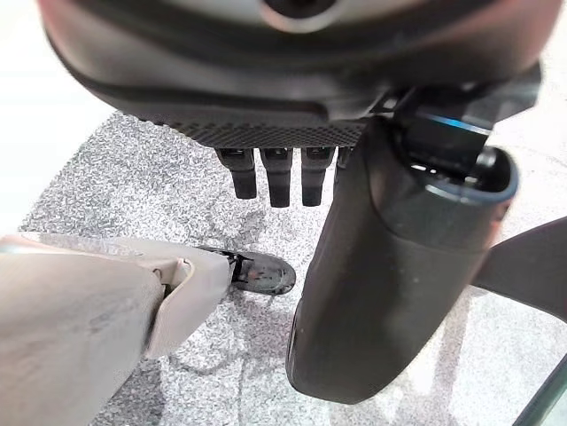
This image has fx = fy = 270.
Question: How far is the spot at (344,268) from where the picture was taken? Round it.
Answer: 6 centimetres.

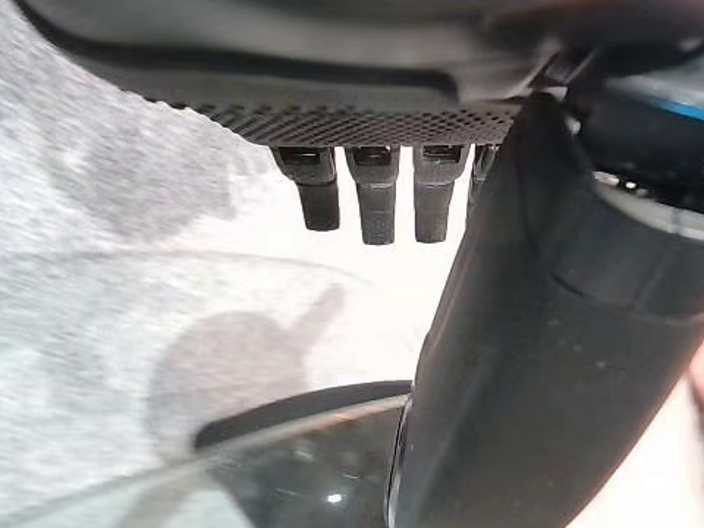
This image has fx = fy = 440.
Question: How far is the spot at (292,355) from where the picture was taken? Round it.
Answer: 62 centimetres.

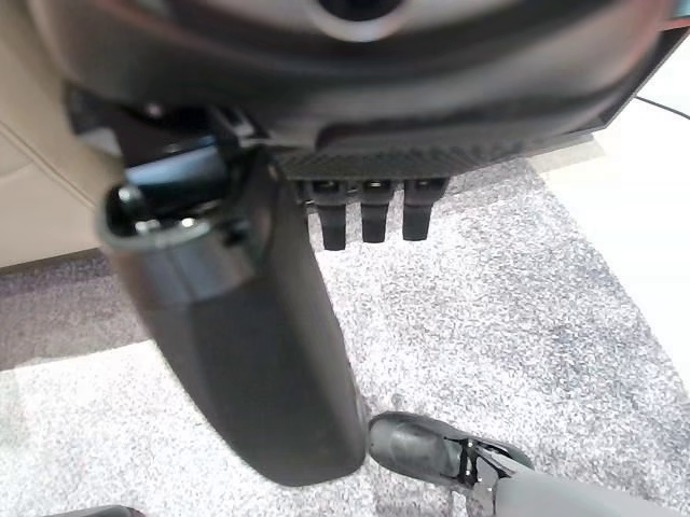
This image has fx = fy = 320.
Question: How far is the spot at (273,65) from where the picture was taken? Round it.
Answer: 4 centimetres.

